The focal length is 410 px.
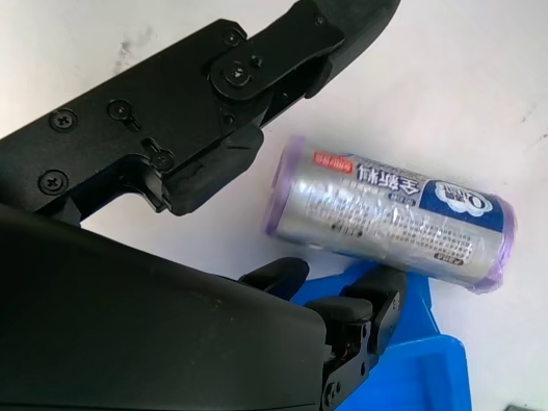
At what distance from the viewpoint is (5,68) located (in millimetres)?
206

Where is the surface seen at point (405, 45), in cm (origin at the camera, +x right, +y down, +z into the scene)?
(6.1, -7.5, 18.8)

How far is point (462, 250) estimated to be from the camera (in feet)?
0.57

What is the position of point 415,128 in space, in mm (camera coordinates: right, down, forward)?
(72, -39, 204)

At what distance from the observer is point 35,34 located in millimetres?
198

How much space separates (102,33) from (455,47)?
0.543 ft

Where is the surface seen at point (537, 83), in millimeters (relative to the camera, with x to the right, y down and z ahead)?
(128, -59, 190)

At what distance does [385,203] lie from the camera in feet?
0.56

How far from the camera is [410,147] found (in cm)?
20.9

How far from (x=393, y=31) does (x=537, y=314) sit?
197 mm

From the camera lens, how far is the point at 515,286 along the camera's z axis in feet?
0.79

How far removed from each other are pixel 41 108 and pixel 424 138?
19.6cm

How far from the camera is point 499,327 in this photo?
0.26 m

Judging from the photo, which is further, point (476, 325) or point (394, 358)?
point (476, 325)

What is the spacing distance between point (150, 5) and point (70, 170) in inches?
5.76

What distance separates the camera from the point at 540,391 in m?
0.28

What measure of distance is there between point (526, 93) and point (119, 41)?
0.648 ft

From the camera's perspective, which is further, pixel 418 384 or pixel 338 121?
pixel 418 384

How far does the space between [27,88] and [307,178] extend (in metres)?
0.15

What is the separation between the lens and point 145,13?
19.0cm
